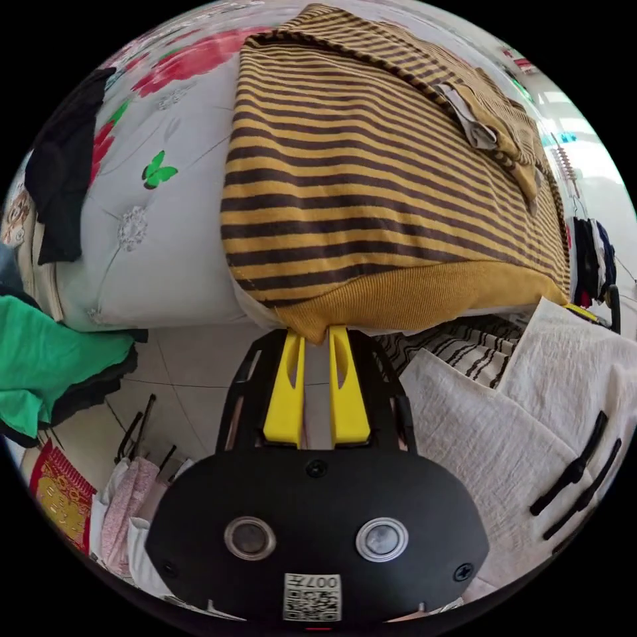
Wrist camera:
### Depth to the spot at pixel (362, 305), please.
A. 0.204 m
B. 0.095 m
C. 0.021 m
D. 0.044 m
B

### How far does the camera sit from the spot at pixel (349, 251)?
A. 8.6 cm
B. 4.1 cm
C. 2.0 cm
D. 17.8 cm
A

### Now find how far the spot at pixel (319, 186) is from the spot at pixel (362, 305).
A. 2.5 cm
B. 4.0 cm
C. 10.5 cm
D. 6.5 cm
D

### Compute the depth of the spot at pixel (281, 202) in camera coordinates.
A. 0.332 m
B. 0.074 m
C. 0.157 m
B

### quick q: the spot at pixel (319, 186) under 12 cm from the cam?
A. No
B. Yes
B

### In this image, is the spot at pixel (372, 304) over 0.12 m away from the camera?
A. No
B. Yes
A

